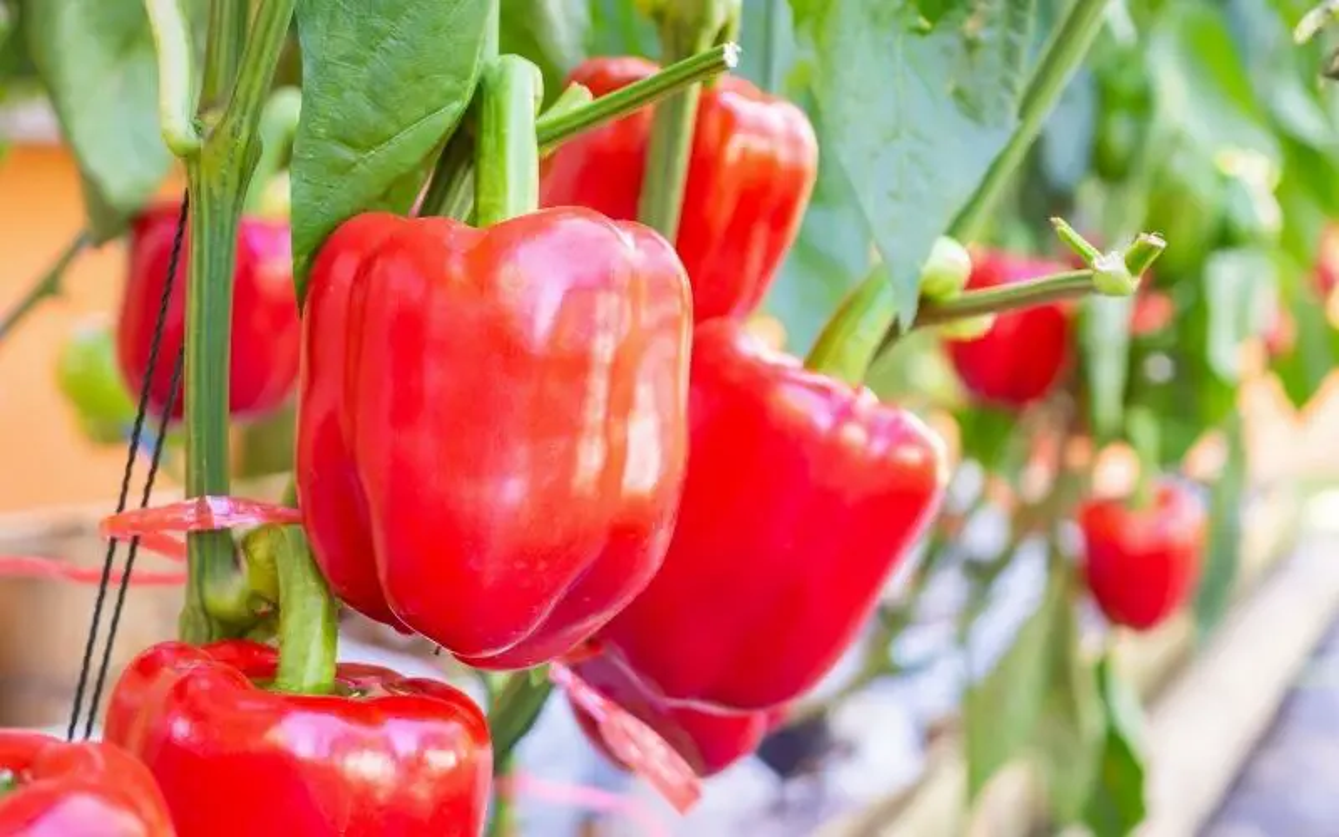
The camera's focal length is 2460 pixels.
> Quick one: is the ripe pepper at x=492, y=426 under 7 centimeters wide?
no
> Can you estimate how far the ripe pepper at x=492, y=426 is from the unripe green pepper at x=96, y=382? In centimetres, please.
55.1
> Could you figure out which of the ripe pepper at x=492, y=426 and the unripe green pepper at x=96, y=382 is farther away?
unripe green pepper
